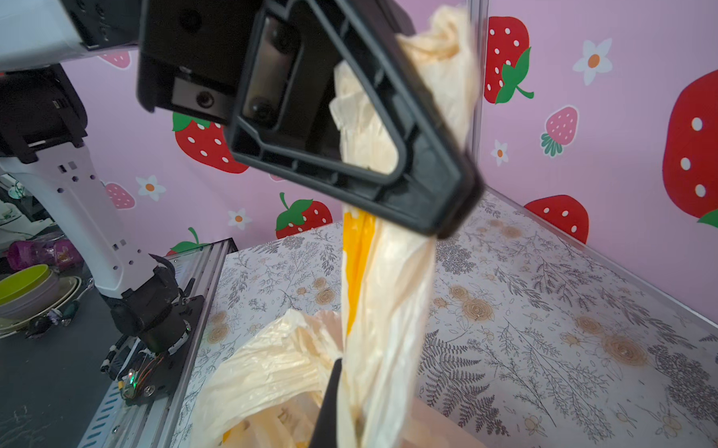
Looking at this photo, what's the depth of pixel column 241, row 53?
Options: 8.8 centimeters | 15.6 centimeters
8.8 centimeters
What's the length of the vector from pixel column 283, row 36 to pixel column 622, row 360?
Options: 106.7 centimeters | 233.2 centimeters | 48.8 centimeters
48.8 centimeters
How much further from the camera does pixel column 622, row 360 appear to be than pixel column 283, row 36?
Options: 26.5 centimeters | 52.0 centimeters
26.5 centimeters
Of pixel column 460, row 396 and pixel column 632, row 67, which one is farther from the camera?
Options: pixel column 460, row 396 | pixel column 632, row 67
pixel column 632, row 67
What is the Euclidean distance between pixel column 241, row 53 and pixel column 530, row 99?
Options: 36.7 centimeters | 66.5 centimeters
66.5 centimeters
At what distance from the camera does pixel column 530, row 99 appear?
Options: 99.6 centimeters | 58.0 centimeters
58.0 centimeters
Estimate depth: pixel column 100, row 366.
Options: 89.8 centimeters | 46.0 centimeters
46.0 centimeters
